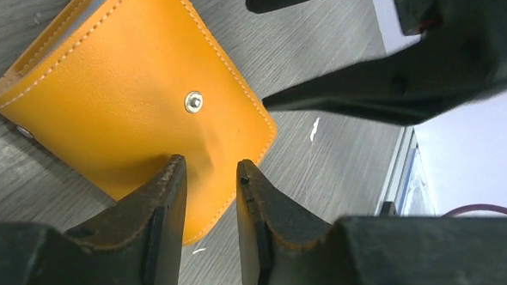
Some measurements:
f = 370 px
Prompt: Compute the distance between the fingertips and the metal snap stud at (193, 99).
(a) 4.9 centimeters
(b) 1.5 centimeters
(c) 2.7 centimeters
(d) 8.9 centimeters
Response: c

Prompt: From the tips of the fingers, how far forward along the approach axis is the card holder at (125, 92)?
Response: 0.7 centimeters.

Prompt: Determine whether the gripper is lined up with the card holder to a tolerance of 3.3 centimeters.
(a) No
(b) Yes
Response: a

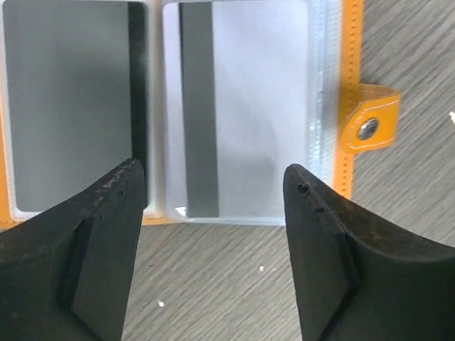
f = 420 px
Prompt: Compute the distance between the fingertips and the card holder at (74, 64).
(a) 3.6 centimeters
(b) 6.9 centimeters
Response: b

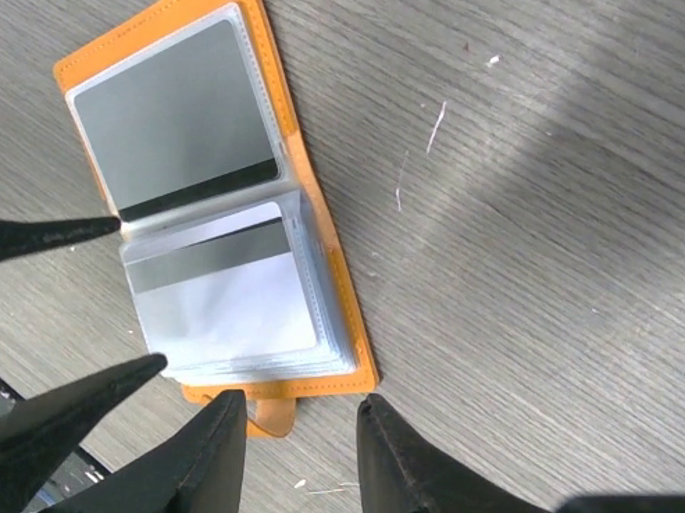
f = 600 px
Prompt: Compute the distance between the fingertips and the card holder at (171, 189).
(a) 12.7 centimeters
(b) 7.2 centimeters
Response: a

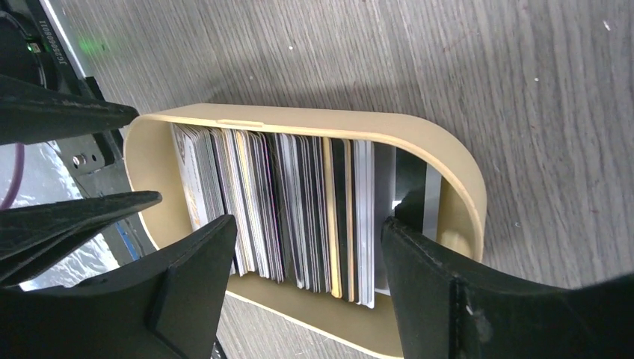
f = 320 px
Prompt: Compute the distance between the fingertips and the tan oval dish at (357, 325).
(a) 2.7 centimeters
(b) 0.6 centimeters
(c) 5.6 centimeters
(d) 1.3 centimeters
Response: c

